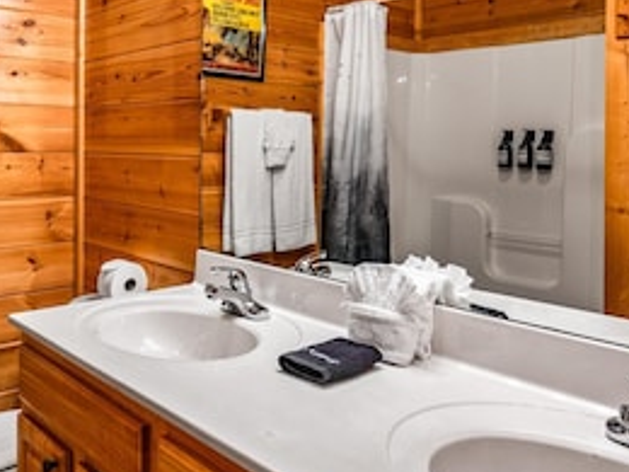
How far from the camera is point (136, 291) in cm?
185

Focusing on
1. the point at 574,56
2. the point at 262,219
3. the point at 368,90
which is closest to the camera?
the point at 574,56

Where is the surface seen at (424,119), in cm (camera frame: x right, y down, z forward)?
(22, -25, 134)

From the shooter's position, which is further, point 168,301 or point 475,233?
point 168,301

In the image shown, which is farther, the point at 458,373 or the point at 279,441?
the point at 458,373

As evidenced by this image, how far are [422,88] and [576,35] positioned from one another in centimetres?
32

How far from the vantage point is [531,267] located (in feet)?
4.01

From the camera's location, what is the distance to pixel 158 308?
160 cm

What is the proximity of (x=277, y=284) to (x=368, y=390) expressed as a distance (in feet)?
2.03

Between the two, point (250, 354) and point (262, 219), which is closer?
point (250, 354)

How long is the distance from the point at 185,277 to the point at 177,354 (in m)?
0.37

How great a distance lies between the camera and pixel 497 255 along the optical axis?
4.17 feet

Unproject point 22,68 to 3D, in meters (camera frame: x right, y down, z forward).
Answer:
(-1.05, -0.60, 2.14)

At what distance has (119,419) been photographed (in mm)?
1098

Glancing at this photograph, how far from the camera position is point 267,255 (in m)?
1.73

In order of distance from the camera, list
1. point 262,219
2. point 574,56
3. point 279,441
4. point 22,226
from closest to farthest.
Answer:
point 279,441, point 574,56, point 262,219, point 22,226

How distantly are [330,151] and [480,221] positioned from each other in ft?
1.45

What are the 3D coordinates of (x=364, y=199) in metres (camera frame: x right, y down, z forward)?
(0.11, -0.09, 1.52)

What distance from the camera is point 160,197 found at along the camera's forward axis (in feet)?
6.44

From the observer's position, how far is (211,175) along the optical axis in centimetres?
180

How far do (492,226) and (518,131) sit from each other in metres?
0.19

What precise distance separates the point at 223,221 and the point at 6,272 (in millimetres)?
940

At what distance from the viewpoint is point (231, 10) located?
5.56 ft
